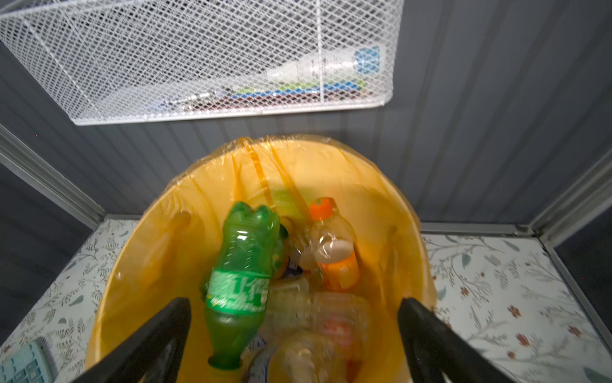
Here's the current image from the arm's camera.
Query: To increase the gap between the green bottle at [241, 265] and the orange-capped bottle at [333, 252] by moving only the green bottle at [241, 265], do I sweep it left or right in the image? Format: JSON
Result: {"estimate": "left"}
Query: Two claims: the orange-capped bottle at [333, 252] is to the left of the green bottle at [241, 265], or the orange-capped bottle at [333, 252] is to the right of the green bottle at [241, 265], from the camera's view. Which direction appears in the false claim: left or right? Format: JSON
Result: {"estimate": "left"}
